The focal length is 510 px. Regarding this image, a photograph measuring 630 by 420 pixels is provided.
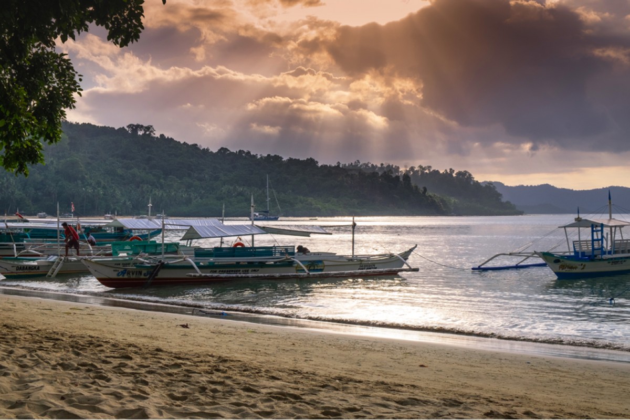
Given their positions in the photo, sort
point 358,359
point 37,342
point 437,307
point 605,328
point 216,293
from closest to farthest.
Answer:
1. point 37,342
2. point 358,359
3. point 605,328
4. point 437,307
5. point 216,293

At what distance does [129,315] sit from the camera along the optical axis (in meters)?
15.8

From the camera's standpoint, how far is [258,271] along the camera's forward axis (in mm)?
29734

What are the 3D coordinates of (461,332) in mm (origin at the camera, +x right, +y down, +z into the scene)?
(4754, 3971, 16469)

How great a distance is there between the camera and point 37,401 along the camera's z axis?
5605mm

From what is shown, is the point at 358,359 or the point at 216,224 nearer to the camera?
the point at 358,359

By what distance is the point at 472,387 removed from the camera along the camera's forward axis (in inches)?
328

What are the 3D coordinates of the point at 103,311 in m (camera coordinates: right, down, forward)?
(-6.77, 3.25, 16.25)

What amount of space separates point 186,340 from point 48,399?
17.9 ft

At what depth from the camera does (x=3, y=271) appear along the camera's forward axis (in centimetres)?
2947

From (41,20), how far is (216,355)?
284 inches

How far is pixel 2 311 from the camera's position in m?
13.8

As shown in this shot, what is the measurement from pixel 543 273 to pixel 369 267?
46.1 feet

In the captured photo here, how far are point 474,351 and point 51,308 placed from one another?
12726 mm

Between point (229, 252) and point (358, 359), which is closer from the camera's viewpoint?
point (358, 359)

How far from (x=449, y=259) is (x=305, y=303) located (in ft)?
105

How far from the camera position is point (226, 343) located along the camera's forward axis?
36.9 feet

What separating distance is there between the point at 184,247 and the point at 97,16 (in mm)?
27028

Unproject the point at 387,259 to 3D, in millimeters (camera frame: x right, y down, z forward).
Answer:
(4837, 3289, 34062)

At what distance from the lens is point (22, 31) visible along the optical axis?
410 inches

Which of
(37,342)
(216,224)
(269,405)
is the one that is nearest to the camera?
(269,405)

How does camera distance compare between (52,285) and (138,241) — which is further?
(138,241)

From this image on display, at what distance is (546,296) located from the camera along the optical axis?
26.5 metres
